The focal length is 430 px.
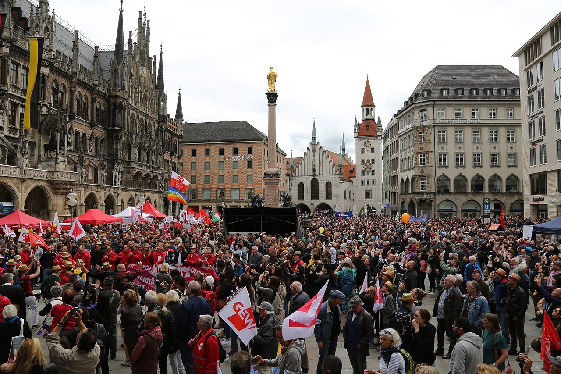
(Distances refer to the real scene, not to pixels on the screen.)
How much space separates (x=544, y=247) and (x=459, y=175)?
161ft

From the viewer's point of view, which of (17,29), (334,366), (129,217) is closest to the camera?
(334,366)

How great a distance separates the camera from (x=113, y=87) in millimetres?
50219

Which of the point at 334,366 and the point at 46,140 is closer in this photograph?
the point at 334,366

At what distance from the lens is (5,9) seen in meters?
33.6

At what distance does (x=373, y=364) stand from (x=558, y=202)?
20.3 metres

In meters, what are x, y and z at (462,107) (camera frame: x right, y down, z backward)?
(26.59, -11.58, -62.19)

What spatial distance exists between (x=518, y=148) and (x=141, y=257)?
204ft

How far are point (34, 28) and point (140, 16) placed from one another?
68.6 ft

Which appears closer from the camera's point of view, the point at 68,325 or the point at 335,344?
the point at 68,325

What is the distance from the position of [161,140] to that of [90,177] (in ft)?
56.0

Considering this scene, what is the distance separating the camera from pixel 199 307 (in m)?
7.34

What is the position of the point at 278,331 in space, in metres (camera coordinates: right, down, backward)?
(-0.03, 2.03, -5.99)

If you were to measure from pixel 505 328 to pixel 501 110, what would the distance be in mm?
61386

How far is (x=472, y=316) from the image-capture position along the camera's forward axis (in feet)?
25.8

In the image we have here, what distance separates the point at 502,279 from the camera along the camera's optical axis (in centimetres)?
902

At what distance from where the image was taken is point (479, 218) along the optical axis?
158 ft

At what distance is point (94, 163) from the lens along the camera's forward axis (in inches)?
1826

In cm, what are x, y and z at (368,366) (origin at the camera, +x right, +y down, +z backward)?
(172, 350, -830)

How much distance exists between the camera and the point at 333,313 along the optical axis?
24.9 ft

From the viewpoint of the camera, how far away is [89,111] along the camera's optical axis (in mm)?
46562

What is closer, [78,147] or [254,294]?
[254,294]

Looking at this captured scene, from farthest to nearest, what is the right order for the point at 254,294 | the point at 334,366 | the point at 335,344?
the point at 254,294 > the point at 335,344 > the point at 334,366
